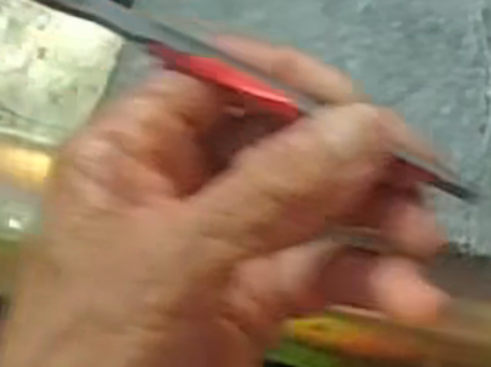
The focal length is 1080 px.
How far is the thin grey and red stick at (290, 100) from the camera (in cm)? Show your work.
Opposite edges: (94, 11), (472, 188)
Physical span ≈ 9.4 cm
Span in pixels = sqrt((472 - 94)^2 + (188 - 11)^2) = 417 px
Distance from the camera = focal length * physical span / span in pixels = 1080 * 9.4 / 417 = 24.3 cm
